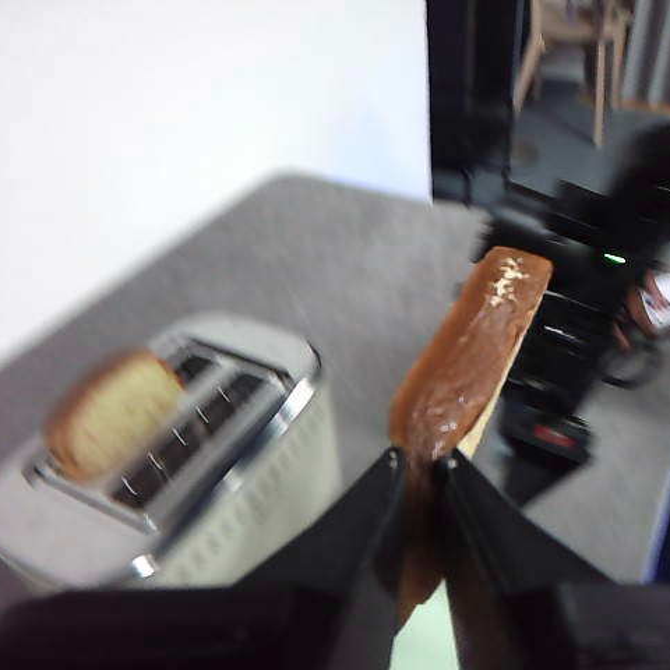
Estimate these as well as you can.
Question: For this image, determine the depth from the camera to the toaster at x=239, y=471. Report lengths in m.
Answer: approximately 0.446 metres

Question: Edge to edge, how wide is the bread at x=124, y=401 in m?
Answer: approximately 0.063 metres

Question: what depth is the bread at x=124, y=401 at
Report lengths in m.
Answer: approximately 0.469 metres

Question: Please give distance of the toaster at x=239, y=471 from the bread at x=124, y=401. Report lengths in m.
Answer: approximately 0.105 metres

